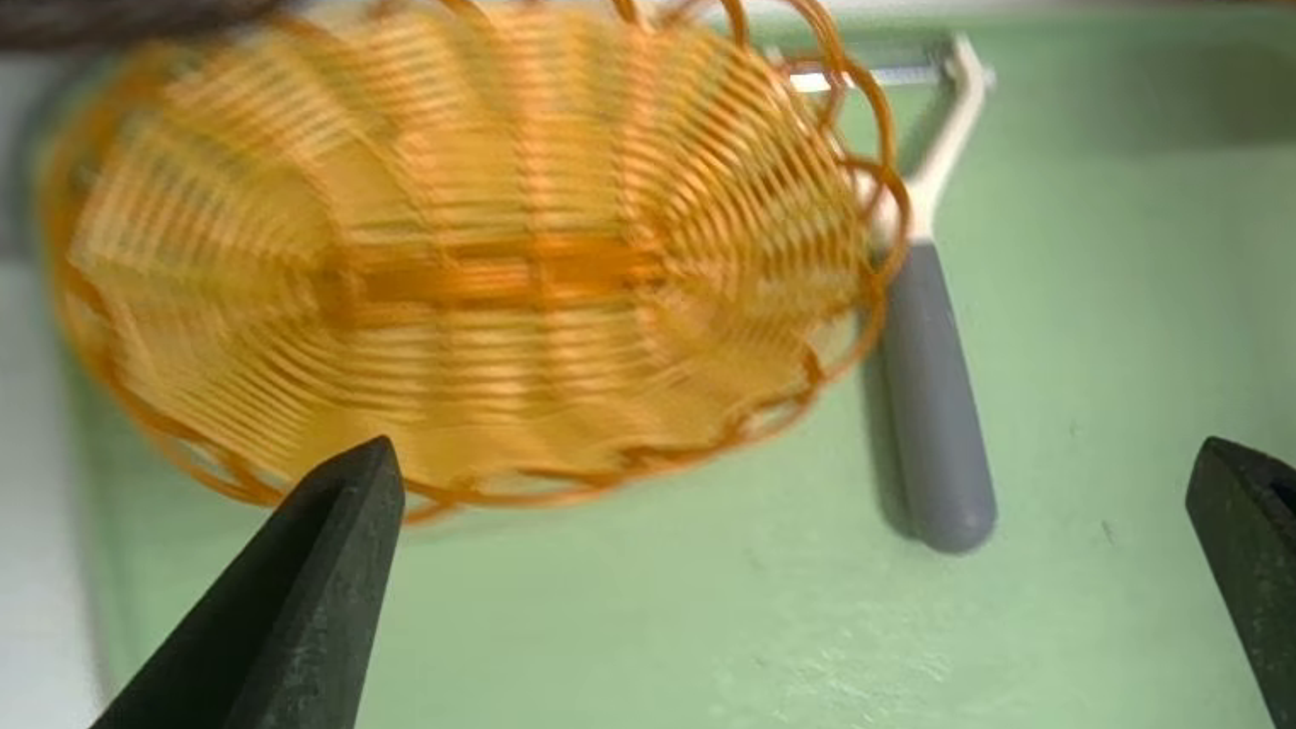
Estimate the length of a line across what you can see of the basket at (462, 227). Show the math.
Actual span ≈ 20.5 cm
Opposite edges: (58, 308), (889, 148)
Apparent span = √((889 − 58)² + (308 − 148)²) = 846 px
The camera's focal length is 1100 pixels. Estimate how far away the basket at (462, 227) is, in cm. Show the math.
Distance = focal length × actual span / apparent span = 1100 × 20.5 / 846 = 26.7 cm
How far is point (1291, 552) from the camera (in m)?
0.100
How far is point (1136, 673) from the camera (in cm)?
33.2
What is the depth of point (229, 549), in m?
0.268
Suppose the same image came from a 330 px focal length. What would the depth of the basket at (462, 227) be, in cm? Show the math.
Distance = focal length × actual span / apparent span = 330 × 20.5 / 846 = 8.0 cm
